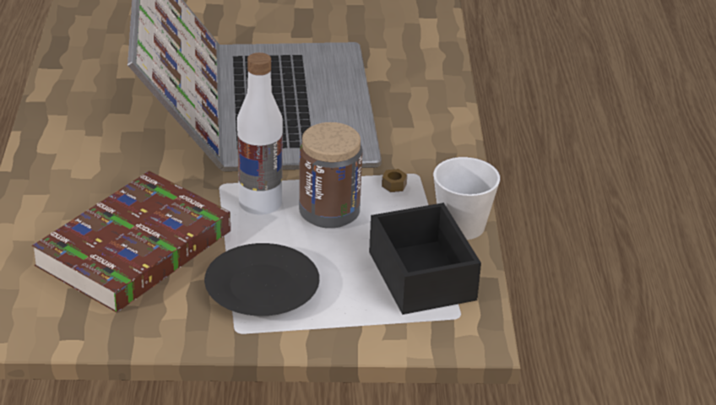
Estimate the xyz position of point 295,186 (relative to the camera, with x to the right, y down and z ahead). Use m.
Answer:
(-0.089, -0.022, 2.036)

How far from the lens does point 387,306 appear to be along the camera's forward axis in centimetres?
183.3

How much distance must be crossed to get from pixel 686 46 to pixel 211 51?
5.587 ft

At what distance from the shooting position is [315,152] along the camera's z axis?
189.1 cm

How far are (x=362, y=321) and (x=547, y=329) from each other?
0.98 m

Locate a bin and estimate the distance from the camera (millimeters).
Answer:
(423, 250), 1925 millimeters

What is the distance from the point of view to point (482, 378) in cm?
176.0

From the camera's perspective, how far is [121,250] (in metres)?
1.85

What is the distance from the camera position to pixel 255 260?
188.9 cm

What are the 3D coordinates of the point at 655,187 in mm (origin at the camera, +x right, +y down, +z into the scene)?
(642, -32, 3106)

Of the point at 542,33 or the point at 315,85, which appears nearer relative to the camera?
the point at 315,85

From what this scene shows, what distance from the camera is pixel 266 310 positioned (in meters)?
1.80

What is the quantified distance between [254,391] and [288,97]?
2.027ft

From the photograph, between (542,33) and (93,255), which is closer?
(93,255)

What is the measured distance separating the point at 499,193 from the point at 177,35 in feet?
3.60

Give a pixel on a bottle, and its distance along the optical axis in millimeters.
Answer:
[259,142], 1910 millimeters

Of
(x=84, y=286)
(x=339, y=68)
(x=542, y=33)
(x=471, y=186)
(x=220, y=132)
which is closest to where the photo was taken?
(x=84, y=286)

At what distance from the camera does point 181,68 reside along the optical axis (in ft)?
6.90

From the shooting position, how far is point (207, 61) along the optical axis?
2225 mm
